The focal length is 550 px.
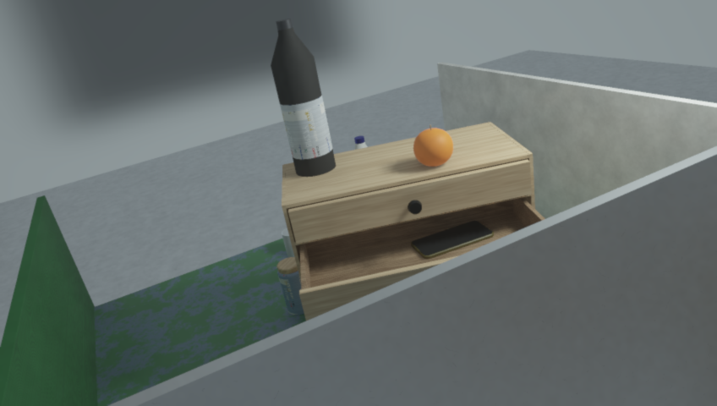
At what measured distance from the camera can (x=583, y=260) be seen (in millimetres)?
799

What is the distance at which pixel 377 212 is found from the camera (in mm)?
1043

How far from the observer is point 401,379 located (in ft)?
2.341

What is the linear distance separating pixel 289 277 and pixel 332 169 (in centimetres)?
34.2

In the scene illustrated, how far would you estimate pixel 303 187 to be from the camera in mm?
1096

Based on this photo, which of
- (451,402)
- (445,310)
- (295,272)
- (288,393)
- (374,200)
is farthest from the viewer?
(295,272)

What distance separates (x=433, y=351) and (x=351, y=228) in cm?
37.6

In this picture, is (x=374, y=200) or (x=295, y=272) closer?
(x=374, y=200)

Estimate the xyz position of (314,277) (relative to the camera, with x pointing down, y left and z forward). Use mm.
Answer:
(148, 88, 1078)

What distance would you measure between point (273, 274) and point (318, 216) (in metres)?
0.645

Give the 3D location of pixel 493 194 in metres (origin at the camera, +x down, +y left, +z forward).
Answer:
(-0.016, -0.261, 1.058)

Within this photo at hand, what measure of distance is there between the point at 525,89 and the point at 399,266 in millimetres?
755

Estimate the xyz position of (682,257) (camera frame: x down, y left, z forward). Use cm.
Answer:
(9.0, -53.8, 90.7)

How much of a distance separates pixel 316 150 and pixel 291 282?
1.307 feet

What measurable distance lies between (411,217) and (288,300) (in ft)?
1.601

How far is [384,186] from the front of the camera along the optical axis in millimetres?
1037

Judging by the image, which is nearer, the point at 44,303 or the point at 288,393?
the point at 288,393

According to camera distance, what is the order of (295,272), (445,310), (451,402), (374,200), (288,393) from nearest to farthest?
(288,393) → (445,310) → (451,402) → (374,200) → (295,272)

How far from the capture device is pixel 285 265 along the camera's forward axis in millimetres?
1371

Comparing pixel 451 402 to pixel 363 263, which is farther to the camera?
pixel 363 263

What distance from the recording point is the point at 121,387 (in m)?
1.269

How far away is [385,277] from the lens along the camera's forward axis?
0.915 meters

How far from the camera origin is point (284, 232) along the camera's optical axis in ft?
5.601
